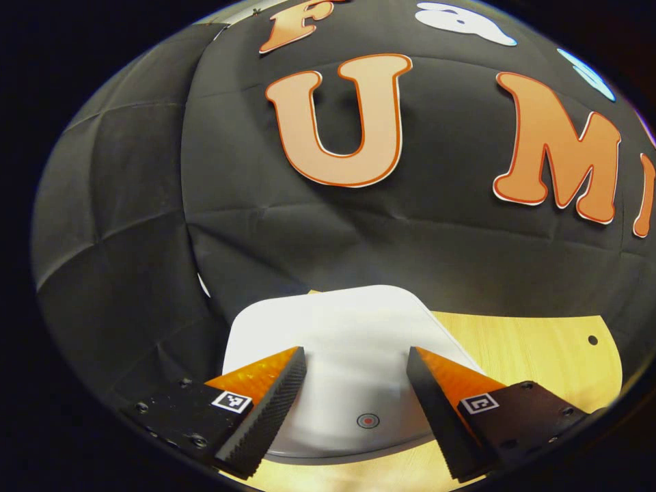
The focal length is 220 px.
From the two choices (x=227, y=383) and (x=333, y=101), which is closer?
(x=227, y=383)

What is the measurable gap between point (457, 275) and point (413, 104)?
17.78 inches

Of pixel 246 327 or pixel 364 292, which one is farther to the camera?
pixel 364 292

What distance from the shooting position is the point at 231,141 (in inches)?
19.28

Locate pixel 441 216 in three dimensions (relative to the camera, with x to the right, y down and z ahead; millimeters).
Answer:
(234, -71, 409)

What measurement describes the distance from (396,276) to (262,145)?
0.524 metres

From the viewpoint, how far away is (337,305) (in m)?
0.251

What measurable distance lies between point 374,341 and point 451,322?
1.649 ft

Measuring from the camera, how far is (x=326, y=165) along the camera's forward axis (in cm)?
45.1

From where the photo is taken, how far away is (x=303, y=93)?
0.374 m

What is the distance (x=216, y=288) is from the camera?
2.362ft

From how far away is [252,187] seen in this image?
21.21 inches

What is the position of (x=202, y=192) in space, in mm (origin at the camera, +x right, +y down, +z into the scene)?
(-381, -181, 562)

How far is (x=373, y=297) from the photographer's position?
0.260 meters

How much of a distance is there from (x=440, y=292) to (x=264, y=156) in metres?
0.616

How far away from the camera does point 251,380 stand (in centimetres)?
9.7

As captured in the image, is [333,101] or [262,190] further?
[262,190]
